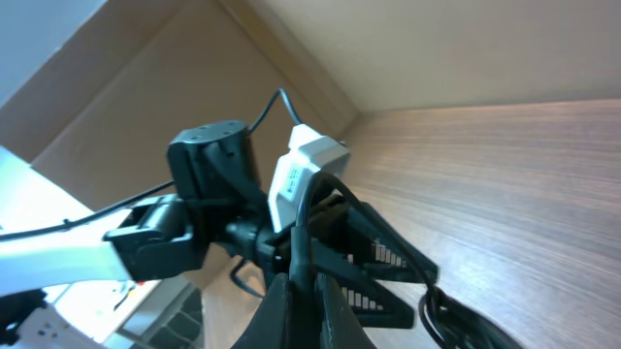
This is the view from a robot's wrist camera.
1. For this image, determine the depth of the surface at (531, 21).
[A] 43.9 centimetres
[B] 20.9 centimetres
A
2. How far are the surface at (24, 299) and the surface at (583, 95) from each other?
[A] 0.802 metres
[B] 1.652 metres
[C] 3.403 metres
A
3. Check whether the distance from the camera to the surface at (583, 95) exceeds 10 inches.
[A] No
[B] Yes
B
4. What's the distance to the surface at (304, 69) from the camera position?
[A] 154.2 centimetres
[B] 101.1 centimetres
B
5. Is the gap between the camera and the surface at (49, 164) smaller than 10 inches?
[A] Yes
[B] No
B
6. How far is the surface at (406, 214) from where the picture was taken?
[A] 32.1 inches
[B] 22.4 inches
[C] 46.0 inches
B
